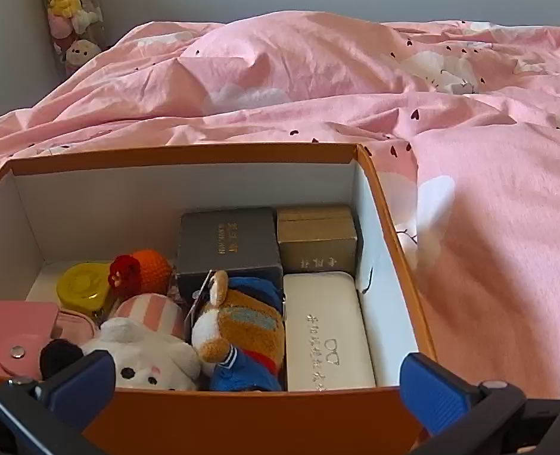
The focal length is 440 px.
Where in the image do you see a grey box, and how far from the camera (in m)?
[228,240], 0.326 m

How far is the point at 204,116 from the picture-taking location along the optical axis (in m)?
0.681

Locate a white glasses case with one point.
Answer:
(326,332)

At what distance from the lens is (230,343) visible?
237 millimetres

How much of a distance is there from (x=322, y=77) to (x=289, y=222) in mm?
362

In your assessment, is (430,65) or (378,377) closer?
(378,377)

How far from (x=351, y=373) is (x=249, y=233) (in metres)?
0.127

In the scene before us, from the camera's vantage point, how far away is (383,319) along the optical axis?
263 mm

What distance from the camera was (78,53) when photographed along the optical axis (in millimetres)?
1866

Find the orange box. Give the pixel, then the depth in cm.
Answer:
(243, 421), 17.0 cm

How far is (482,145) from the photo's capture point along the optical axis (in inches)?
13.79

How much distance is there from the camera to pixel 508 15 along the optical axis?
1.679m

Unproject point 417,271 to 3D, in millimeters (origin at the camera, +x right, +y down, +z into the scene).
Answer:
(114, 36, 354)

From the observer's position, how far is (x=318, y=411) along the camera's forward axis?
0.168 meters

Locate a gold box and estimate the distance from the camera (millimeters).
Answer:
[317,234], 331 millimeters

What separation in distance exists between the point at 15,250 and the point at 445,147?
1.303ft

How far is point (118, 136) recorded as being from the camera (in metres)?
0.512

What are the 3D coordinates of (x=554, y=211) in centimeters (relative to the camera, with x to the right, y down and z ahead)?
(18.6, -1.3, 26.1)

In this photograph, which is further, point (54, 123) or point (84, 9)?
point (84, 9)

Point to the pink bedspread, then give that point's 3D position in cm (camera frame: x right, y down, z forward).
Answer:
(534, 216), at (17.3, -0.9, 26.9)

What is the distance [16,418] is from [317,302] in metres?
0.263
